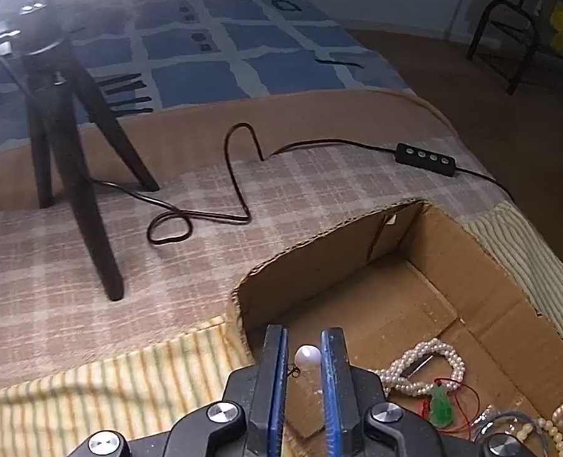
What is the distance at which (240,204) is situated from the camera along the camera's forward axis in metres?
0.329

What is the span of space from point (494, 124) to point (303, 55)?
987 millimetres

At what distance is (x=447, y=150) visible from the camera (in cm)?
42.1

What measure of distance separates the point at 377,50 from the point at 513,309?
1.514 metres

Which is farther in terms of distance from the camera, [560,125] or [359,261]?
[560,125]

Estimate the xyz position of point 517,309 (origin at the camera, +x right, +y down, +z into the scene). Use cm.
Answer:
(16.4, 5.6, 22.7)

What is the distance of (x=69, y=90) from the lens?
0.195 m

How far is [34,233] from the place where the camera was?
0.282 metres

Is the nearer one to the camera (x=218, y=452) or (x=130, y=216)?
(x=218, y=452)

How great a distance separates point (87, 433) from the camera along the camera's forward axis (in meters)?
0.189

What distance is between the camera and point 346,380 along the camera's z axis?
8.8 cm

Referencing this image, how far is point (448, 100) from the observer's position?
127.3cm

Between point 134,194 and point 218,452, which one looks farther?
point 134,194

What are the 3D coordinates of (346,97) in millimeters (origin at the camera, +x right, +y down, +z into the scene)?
(84, -171, 477)

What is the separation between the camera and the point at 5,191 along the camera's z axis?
1.000 ft

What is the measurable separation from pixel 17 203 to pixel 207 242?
194 mm

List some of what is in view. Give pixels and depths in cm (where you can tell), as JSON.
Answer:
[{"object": "black tripod", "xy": [70, 160], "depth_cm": 21.1}, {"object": "small white pearl earring", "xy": [308, 357]}, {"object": "green pendant", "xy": [442, 405], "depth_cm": 21.8}, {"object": "coiled pearl necklace", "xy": [418, 365]}, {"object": "cardboard box", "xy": [506, 309], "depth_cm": 23.5}]

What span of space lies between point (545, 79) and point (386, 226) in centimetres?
228.1
